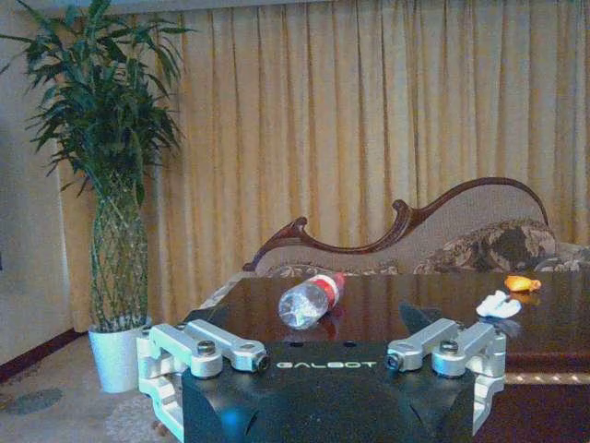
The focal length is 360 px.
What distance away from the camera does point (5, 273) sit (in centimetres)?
218.7

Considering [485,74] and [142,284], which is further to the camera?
[485,74]

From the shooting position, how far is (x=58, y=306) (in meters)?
2.632

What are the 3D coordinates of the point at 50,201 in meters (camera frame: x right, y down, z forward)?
(-1.768, -0.172, 2.580)

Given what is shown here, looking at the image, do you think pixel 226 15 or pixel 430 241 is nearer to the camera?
pixel 430 241

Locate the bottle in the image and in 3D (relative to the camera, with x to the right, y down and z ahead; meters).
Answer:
(311,300), at (0.022, 0.115, 0.562)

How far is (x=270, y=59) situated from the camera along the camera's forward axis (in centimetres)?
255.0

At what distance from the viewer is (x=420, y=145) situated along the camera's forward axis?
2.545 meters

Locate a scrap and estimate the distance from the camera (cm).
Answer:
(498, 305), 56.7 cm

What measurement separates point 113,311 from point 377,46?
7.852 ft

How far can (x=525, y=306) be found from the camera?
624mm

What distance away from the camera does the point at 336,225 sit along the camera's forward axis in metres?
2.599

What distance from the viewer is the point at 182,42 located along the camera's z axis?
101.33 inches

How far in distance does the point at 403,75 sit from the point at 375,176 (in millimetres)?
709

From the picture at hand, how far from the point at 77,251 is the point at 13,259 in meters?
0.456

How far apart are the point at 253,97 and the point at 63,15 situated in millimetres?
1387

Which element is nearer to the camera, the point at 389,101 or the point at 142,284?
the point at 142,284

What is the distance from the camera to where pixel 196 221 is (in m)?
2.666

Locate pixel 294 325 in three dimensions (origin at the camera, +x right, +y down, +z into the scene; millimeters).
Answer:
(-3, 153, 556)
